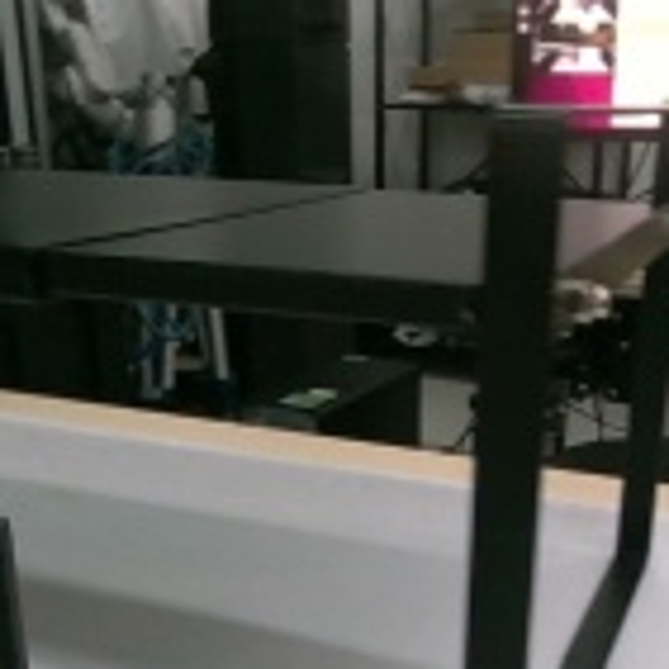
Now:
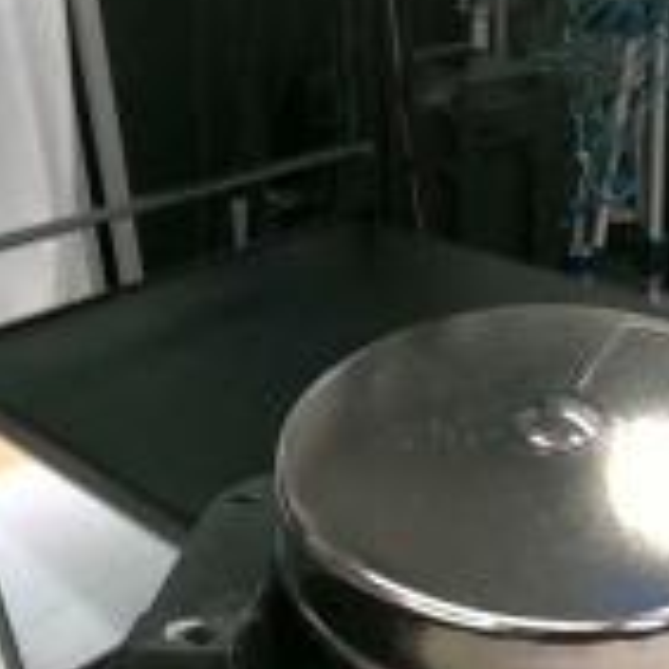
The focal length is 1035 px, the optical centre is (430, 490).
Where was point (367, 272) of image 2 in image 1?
out of view
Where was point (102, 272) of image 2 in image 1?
out of view
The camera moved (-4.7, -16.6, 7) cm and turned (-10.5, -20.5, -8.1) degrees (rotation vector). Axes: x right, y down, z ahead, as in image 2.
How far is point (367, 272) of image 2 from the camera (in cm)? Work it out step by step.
Same point in image 1: out of view, so can't triangulate
Estimated depth ≈ 40.9 cm
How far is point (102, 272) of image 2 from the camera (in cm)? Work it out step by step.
Same point in image 1: out of view, so can't triangulate
Estimated depth ≈ 194.3 cm
